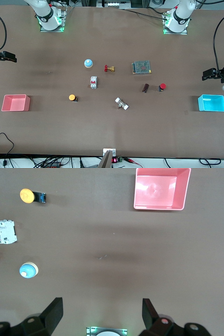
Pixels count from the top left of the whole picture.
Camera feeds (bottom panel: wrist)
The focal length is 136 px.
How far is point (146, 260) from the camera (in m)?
0.521
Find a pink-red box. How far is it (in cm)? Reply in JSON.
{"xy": [161, 188], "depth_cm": 43.4}
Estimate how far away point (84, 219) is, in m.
0.477
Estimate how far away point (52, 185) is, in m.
0.443
